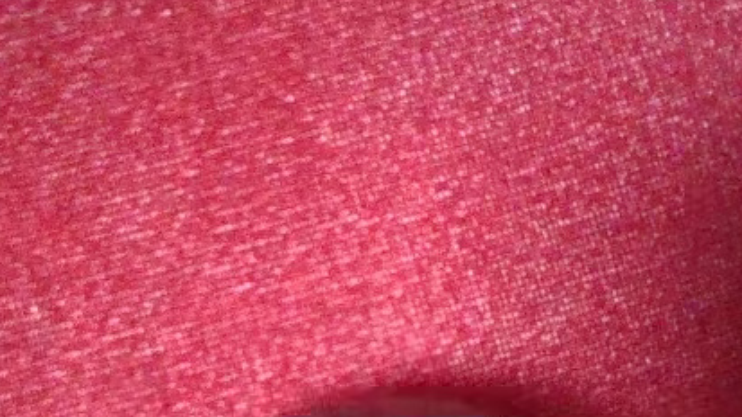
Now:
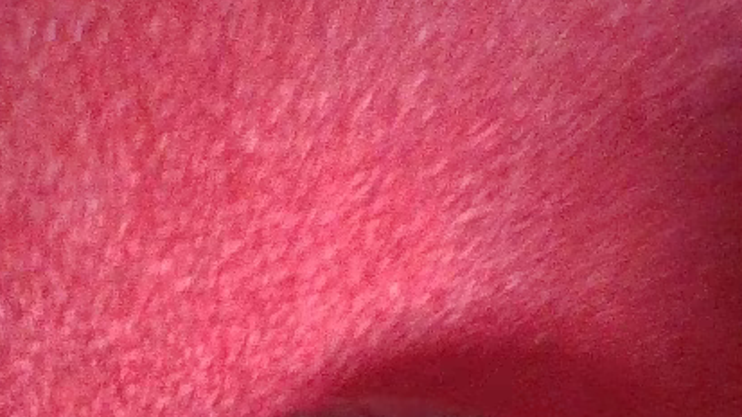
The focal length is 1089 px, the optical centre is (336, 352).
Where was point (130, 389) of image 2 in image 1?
[178, 405]
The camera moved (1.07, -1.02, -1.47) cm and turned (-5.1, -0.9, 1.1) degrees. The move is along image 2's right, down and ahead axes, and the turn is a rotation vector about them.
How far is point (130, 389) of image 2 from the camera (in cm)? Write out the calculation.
Same point in image 1: (178, 405)
Lens distortion: small
Corrected for the turn = (178, 405) rotated by (5.1, 0.9, -1.1) degrees = (196, 311)
Parallax in y = 311 − 389 = -78 px
Pixels from centre = 311 − 352 = -41 px
Depth = (focal length × move down − pixels from centre × move ahead) / parallax = (1089 × (-1.02) − (-41) × (-1.47)) / (-78) = (-1110.78 − 60.27) / (-78) = -1171.05 / (-78) = 15.0 cm
